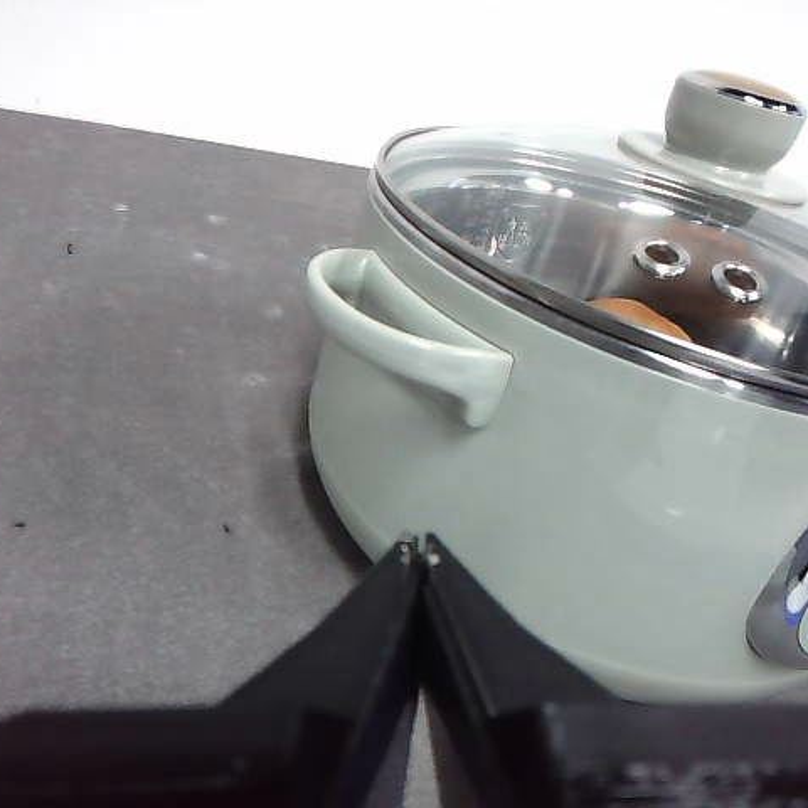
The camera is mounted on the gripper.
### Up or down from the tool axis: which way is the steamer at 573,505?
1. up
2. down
2. down

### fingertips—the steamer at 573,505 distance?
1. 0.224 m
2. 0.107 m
2. 0.107 m

